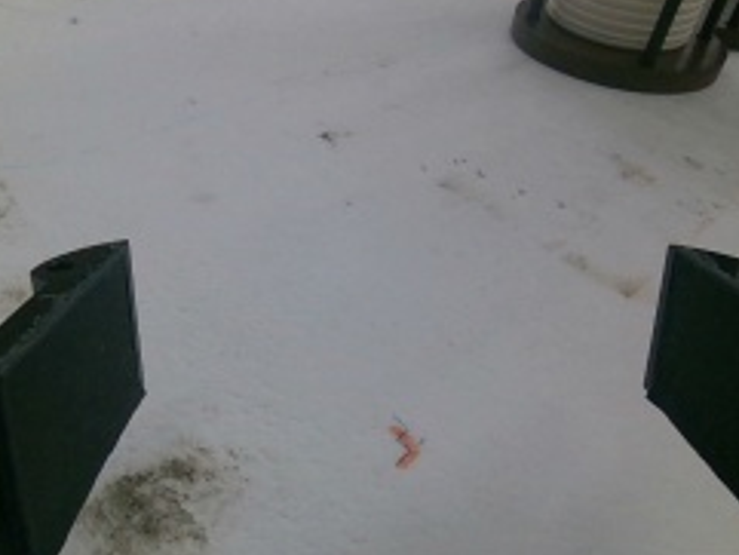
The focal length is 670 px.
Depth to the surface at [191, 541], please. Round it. 13cm
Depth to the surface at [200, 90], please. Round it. 27cm
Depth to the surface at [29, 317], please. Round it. 7cm
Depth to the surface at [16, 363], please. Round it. 6cm
